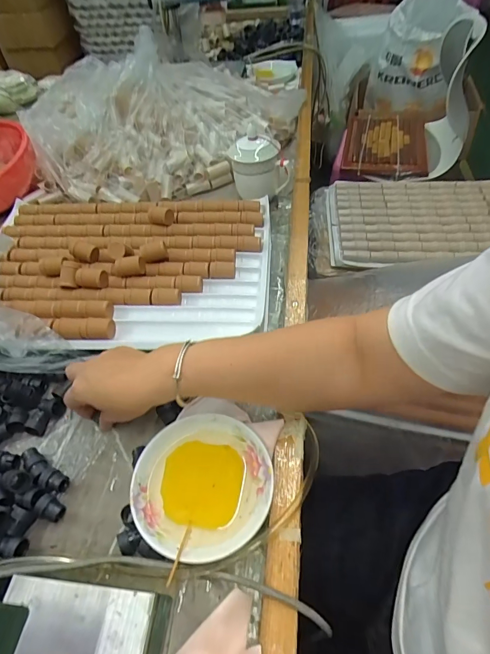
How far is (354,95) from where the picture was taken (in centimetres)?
178.1

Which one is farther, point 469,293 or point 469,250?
point 469,250

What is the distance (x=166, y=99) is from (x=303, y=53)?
63.0 cm

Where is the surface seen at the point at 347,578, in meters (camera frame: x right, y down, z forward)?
(0.105, 0.259, 0.390)

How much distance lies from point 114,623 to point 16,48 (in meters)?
1.437

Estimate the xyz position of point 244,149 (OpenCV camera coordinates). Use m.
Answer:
(0.000, -0.285, 0.608)

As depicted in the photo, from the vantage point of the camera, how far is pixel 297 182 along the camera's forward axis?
2.272 feet

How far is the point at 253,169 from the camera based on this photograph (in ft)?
2.033

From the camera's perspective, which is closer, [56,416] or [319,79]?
[56,416]

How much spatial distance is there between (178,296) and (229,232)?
0.149 m

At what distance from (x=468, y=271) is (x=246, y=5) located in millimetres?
1617

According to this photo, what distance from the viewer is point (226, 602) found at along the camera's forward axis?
1.030 ft

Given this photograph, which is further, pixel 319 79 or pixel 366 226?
pixel 319 79

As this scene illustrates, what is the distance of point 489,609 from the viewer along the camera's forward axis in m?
0.233

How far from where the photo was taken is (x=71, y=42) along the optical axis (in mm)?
1146

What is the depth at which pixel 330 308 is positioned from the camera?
702 mm

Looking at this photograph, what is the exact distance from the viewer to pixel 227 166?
0.724 m

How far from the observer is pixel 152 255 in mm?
529

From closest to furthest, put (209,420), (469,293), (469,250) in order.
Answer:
(469,293), (209,420), (469,250)

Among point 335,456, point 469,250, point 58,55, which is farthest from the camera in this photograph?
point 58,55

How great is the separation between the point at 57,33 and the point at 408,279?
3.976ft

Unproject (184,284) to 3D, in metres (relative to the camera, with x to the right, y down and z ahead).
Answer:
(-0.081, -0.057, 0.507)
